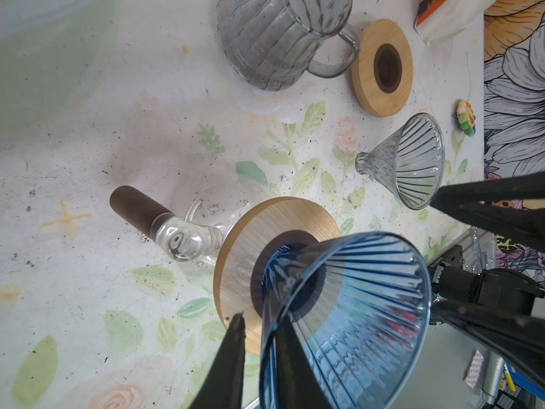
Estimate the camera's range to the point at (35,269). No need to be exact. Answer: 7 inches
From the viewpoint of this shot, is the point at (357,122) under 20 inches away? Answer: Yes
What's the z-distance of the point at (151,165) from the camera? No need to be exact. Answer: 8 inches
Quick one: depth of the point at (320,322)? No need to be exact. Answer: 6 inches
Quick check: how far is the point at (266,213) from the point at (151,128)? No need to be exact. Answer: 6 inches
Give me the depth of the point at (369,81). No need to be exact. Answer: 12 inches
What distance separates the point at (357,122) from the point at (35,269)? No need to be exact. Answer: 15 inches
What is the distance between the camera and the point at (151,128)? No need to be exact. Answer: 8 inches
